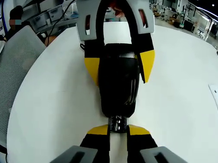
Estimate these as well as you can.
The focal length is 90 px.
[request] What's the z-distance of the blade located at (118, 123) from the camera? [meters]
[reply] Roughly 0.111 meters.
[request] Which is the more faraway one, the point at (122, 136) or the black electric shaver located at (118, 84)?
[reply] The point at (122, 136) is farther.
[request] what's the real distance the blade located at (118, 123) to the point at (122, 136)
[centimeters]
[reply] That's roughly 2.5 centimeters.
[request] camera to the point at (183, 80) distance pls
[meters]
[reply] Maybe 0.165 meters.
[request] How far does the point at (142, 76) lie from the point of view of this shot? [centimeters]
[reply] 12.1 centimeters.
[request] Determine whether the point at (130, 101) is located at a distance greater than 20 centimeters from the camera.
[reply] Nope
